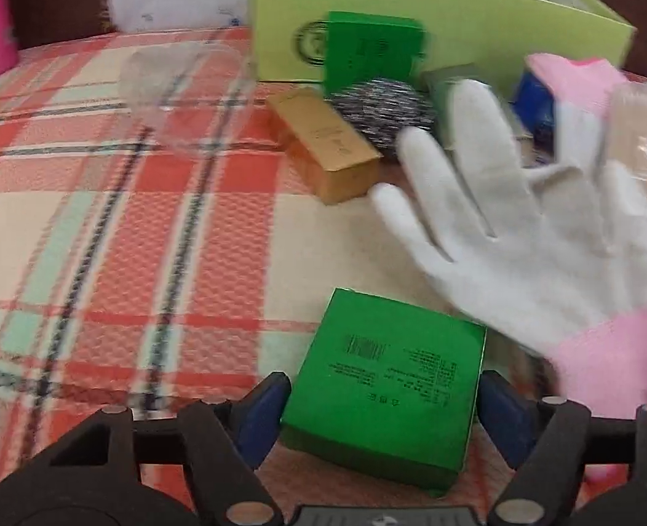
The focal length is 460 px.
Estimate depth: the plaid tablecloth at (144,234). 217 mm.
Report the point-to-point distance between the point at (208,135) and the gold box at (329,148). 89 mm.
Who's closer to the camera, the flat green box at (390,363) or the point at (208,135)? The flat green box at (390,363).
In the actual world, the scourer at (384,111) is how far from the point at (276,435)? 178 mm.
